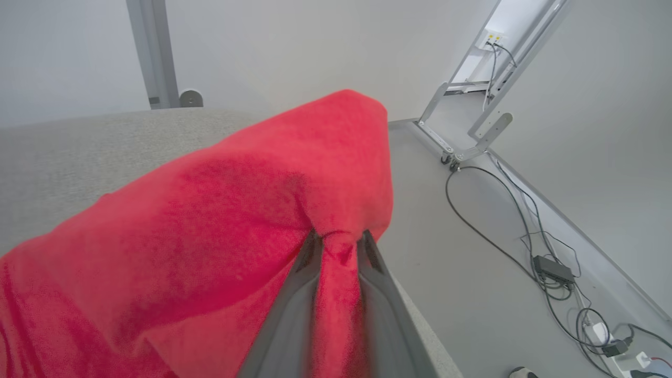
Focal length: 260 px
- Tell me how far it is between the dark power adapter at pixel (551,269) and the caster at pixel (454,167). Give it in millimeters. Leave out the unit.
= 418
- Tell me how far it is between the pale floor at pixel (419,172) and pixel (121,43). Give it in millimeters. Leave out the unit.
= 821
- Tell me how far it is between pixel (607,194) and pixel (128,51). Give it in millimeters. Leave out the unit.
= 1174
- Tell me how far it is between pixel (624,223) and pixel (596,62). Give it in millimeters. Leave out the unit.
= 466
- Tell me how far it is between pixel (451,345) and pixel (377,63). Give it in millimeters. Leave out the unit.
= 753
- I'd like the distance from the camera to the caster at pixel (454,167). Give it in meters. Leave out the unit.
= 0.944
